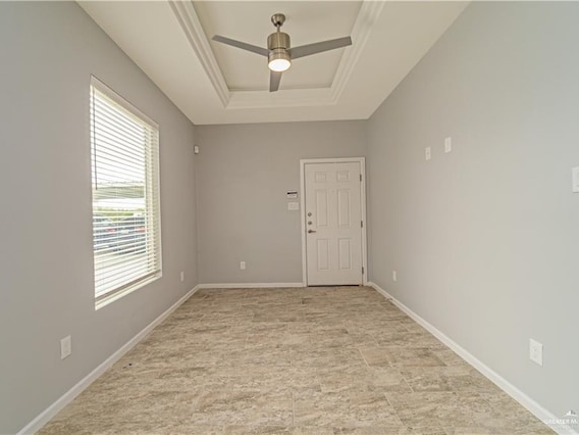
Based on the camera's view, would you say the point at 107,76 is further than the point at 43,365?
Yes

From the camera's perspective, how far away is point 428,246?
10.4 feet

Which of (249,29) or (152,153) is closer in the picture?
(249,29)

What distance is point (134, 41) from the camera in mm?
2591

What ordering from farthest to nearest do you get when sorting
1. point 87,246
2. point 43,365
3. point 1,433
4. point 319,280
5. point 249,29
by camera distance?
point 319,280 → point 249,29 → point 87,246 → point 43,365 → point 1,433

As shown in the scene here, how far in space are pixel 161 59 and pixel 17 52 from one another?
1.41 meters

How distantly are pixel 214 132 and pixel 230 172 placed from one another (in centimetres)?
69

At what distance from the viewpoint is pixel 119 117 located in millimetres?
2762

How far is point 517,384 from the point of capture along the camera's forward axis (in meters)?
2.00

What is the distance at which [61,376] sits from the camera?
1.91 metres

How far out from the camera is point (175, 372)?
7.70ft

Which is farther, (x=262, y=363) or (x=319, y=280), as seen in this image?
(x=319, y=280)

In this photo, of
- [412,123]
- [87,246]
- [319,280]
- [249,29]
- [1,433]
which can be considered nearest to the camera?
[1,433]

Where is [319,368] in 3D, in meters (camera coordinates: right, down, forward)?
(0.22, 1.13, 2.40)

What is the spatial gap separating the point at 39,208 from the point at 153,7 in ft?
5.08

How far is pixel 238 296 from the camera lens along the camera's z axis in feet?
15.0

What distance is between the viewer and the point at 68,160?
2.02 meters

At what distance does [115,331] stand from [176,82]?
2.56 m

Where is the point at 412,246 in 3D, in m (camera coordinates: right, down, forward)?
(1.34, 0.32, 3.56)

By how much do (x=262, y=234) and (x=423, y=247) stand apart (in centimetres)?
257

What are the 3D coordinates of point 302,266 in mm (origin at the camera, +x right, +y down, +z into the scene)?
(196, 776, 5127)

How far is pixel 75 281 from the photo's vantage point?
2065 millimetres

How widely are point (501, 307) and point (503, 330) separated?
0.46ft
